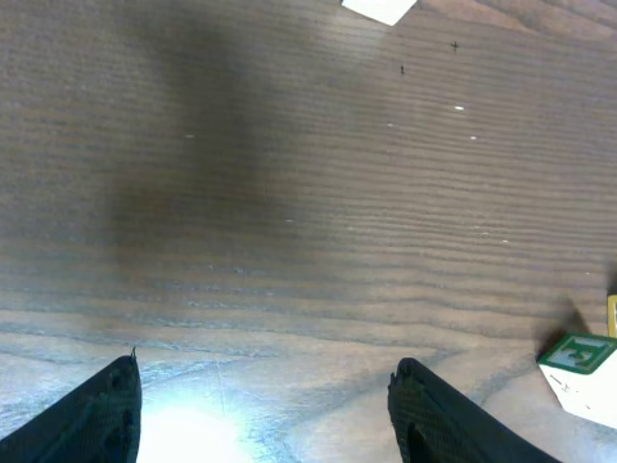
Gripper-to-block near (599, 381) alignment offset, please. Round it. 6 in to the right / 3 in down
